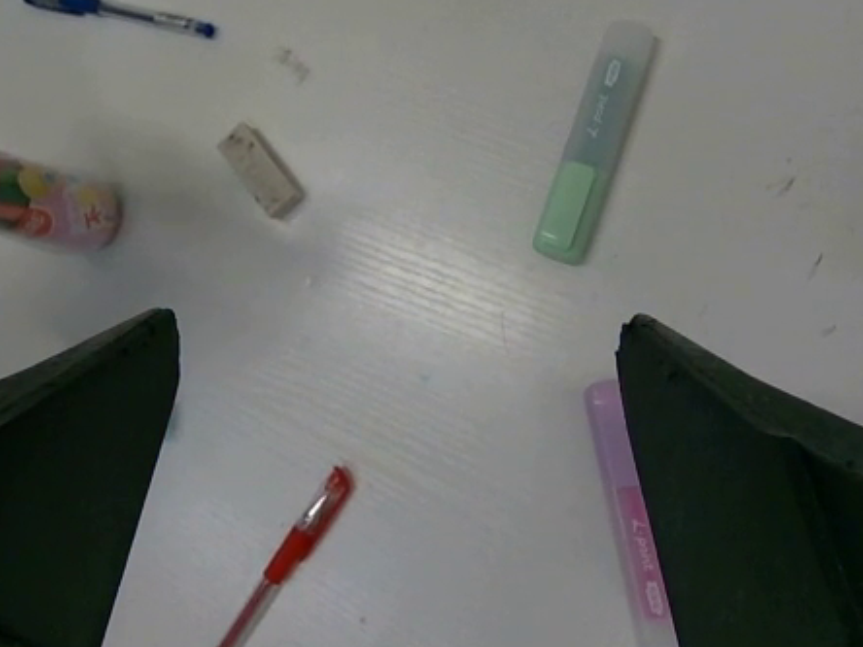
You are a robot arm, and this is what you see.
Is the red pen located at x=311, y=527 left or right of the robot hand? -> left
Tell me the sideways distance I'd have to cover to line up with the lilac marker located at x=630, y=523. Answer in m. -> right by 0.094 m
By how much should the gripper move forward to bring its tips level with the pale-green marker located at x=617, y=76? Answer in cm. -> 20.6 cm
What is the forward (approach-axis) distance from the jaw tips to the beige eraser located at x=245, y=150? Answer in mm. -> 218 mm
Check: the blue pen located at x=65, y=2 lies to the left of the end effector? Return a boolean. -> true
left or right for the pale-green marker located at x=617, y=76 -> right
